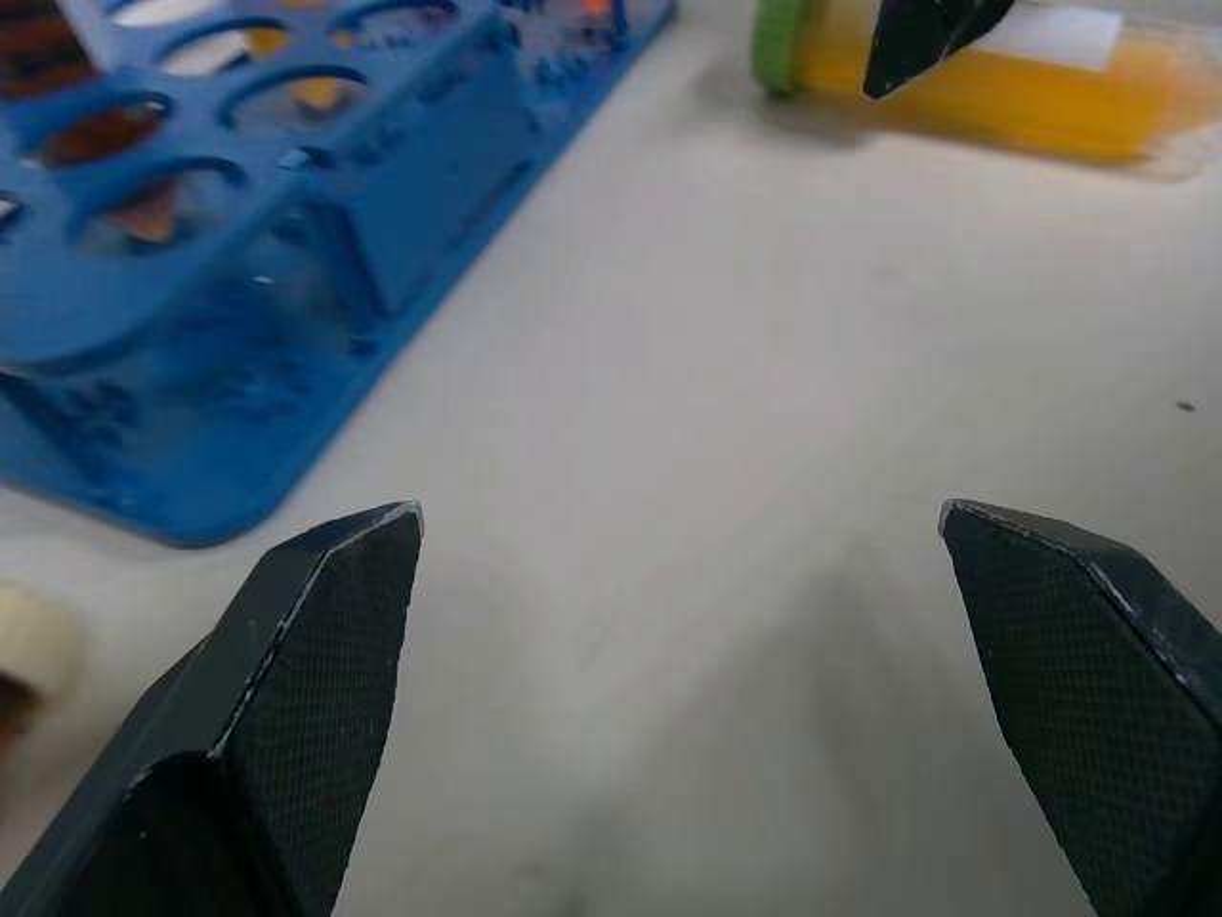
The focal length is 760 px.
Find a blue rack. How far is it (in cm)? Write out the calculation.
Position in the image: (239, 367)
Edge pixels: (121, 65), (429, 314)
Size in the image = √((429 - 121)² + (314 - 65)²) = 396 px
True size ≈ 7.9 cm
Distance from the camera = focal length × true size / size in the image = 760 × 7.9 / 396 = 15.2 cm
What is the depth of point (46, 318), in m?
0.105
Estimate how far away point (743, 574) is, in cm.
12.1
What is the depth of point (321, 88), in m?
0.148
